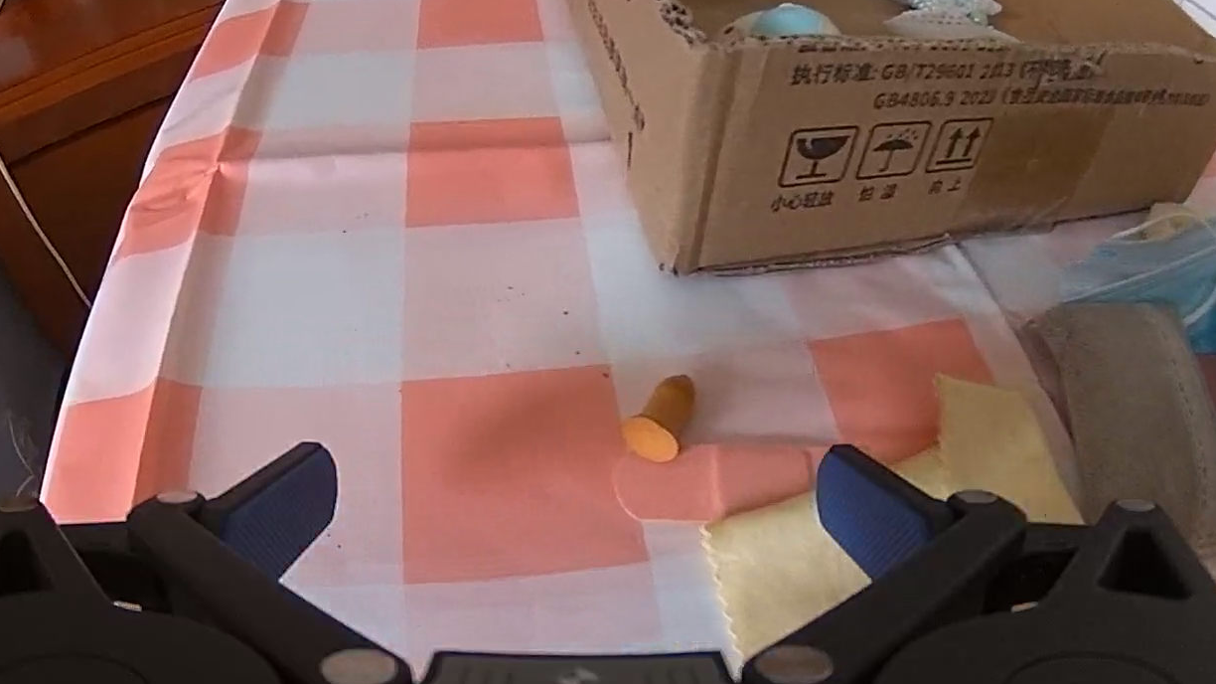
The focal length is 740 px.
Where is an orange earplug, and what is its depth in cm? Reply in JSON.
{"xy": [654, 430], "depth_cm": 17.0}
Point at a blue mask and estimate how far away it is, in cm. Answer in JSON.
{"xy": [1200, 268], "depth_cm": 17.5}
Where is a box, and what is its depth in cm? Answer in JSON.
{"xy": [764, 152], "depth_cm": 17.9}
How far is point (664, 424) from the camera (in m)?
0.171
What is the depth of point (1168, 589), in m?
0.063
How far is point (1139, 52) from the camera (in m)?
0.176
